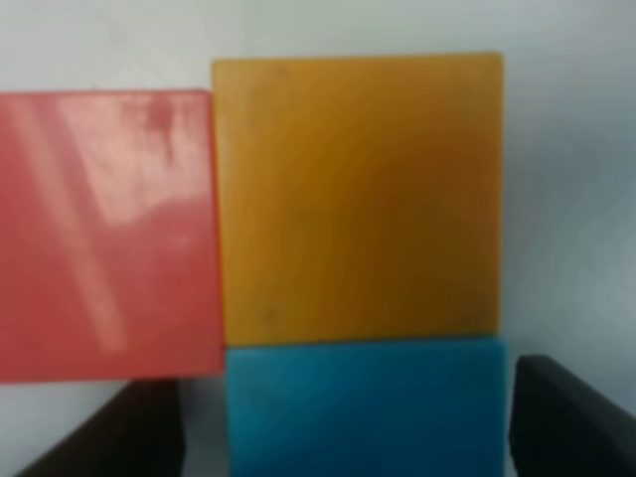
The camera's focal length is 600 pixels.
**Question:** Range to the orange block @ (x=359, y=178)?
A) 4 cm
B) 18 cm
C) 9 cm
**Answer:** C

**Question:** Estimate the distance between the fingertips and the blue cube.
A) 6 cm
B) 1 cm
C) 3 cm
D) 11 cm
**Answer:** C

**Question:** Tell me the horizontal and vertical moves to align the end effector with the orange block @ (x=359, y=178).
A) right 0 cm, down 5 cm
B) right 0 cm, up 5 cm
**Answer:** B

